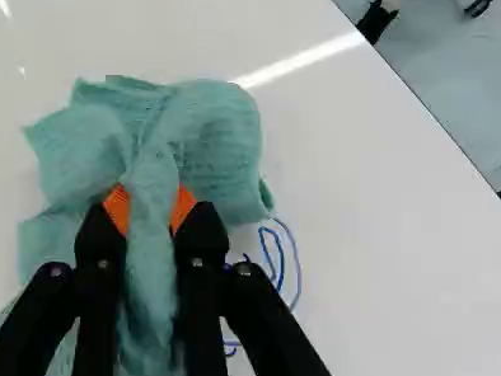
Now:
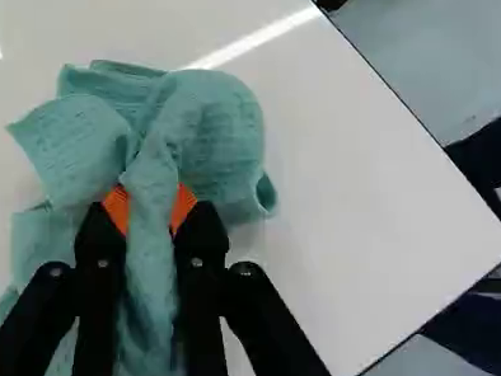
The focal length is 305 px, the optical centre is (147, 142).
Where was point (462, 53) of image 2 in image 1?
[490, 103]
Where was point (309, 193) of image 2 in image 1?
[386, 259]
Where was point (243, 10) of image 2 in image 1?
[315, 67]
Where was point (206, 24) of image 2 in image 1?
[279, 78]
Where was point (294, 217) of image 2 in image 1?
[371, 283]
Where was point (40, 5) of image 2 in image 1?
[117, 47]
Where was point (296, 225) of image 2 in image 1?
[374, 291]
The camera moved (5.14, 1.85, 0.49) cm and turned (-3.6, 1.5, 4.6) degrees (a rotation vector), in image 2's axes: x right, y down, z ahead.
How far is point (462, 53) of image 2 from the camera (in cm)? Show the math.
Same point in image 1: (490, 103)
Lens distortion: too large to triangulate
Estimated depth ≈ 115.1 cm
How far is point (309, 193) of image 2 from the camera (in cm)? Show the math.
Same point in image 1: (386, 259)
Lens distortion: small
Without the rotation = (386, 259) rotated by (3.6, -1.5, -4.6) degrees = (376, 217)
Disparity in x = 376 - 309 = 67 px
Pixels from centre = 376 - 147 = 229 px
Depth = (focal length × move right - pixels from centre × move ahead) / disparity = (305 × 5.14 - 229 × 0.49) / 67 = (1567.7 - 112.21) / 67 = 1455.49 / 67 = 21.7 cm
